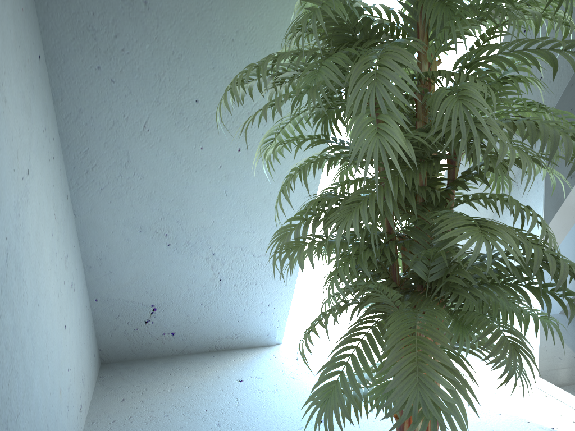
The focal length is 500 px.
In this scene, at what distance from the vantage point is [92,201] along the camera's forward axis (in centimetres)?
218

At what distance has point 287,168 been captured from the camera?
229 cm

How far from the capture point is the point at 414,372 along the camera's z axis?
965 millimetres

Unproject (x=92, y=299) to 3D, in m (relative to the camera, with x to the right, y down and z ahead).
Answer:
(-1.02, 0.44, 2.60)

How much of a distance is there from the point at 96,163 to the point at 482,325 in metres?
1.62

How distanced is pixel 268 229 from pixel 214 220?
11.4 inches

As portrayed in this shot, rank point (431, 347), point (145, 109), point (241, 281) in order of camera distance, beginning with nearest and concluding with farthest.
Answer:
1. point (431, 347)
2. point (145, 109)
3. point (241, 281)

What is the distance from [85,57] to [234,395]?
173cm

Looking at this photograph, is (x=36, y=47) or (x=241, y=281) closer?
(x=36, y=47)

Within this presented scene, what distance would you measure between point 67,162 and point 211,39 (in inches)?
30.6

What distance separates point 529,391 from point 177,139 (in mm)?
2129

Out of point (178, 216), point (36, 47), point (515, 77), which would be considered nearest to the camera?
point (515, 77)

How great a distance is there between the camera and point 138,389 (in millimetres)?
2623

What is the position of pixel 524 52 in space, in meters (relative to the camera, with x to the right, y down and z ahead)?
(0.59, -0.40, 1.24)

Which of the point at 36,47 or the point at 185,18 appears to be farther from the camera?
the point at 185,18

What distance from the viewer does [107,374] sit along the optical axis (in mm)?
2832

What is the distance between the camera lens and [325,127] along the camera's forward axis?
4.94 ft

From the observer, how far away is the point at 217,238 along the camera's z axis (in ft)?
8.18

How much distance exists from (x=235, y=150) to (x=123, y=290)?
1.03 m

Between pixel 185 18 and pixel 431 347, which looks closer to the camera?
pixel 431 347

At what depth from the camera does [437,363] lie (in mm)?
963

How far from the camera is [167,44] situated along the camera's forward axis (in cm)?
179

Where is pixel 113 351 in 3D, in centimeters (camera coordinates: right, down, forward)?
(-102, 80, 293)
